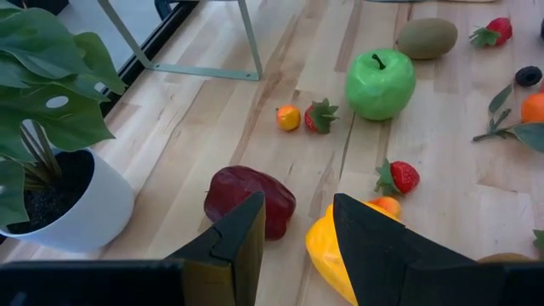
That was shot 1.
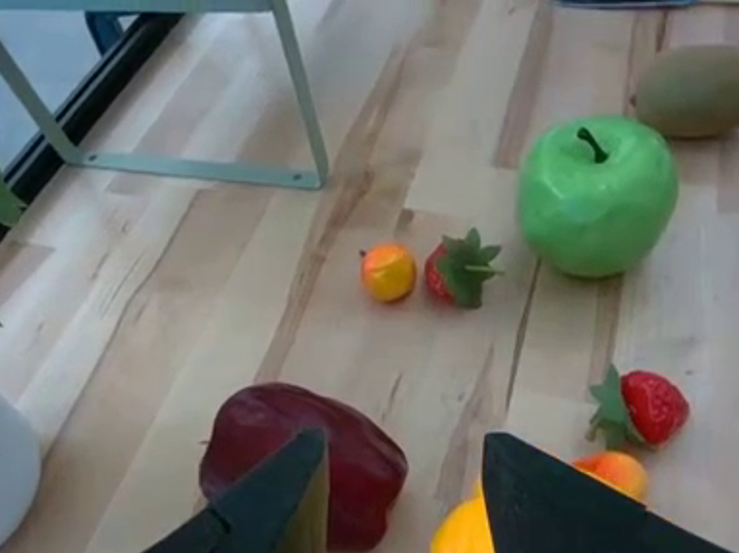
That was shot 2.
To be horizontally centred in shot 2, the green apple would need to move left.
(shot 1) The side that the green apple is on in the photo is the right.
